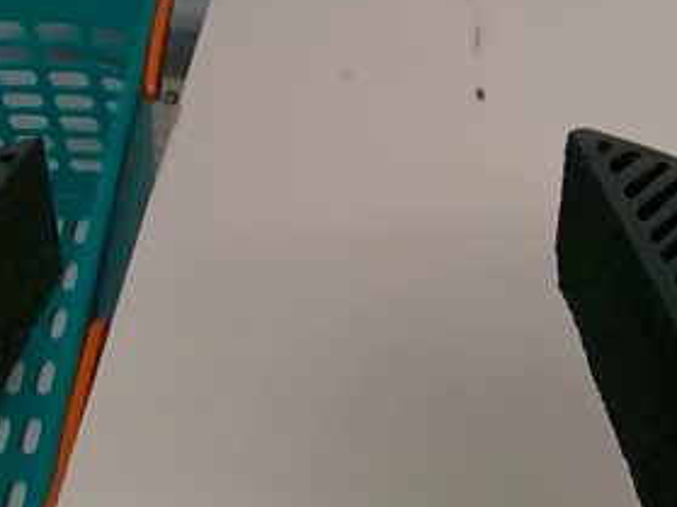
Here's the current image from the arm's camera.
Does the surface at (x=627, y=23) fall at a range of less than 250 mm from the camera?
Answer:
no
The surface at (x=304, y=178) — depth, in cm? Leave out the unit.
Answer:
38.1
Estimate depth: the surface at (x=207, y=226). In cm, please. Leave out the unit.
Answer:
36.7
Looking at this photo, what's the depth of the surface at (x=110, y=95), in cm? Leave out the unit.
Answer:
59.9
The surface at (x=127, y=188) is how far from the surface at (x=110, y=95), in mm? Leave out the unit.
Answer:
187
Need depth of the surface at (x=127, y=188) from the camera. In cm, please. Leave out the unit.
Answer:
43.2
